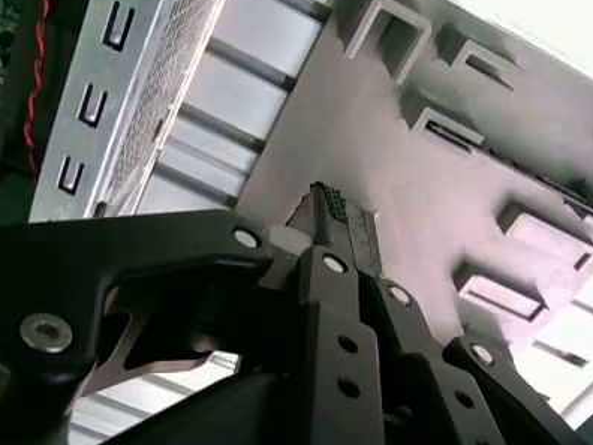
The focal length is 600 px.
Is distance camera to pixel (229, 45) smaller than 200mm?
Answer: No.
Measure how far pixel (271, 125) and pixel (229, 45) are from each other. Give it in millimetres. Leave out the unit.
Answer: 48
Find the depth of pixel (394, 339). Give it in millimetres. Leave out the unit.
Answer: 112
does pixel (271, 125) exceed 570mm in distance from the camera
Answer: No.
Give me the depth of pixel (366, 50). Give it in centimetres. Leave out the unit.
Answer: 30.8
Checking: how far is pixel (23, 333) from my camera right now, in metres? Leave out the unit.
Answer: 0.073
